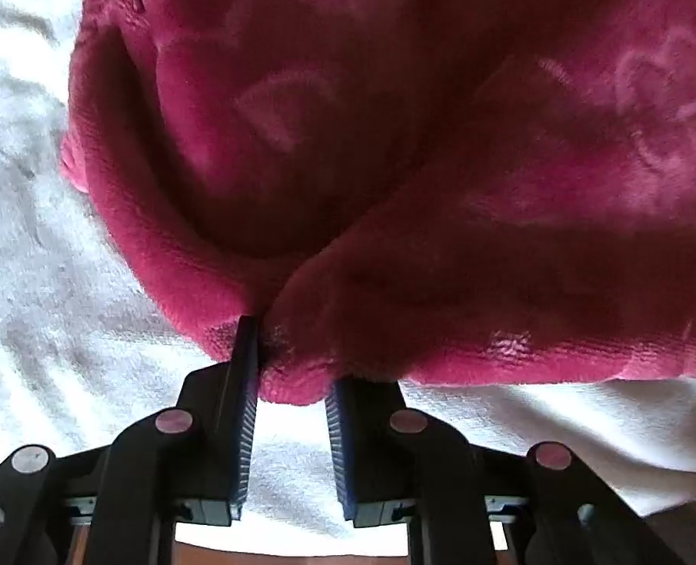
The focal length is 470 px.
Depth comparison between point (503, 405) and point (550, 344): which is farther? point (503, 405)
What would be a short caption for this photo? Robot gripper at the edge of plush dark pink fabric
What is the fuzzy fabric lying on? It is lying on a white, wrinkled cloth.
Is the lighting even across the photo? No, some areas are brightly lit while others, especially in the fabric's folds, are in deep shadow.
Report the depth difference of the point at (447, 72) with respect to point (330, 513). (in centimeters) -5.8
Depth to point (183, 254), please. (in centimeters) 11.3
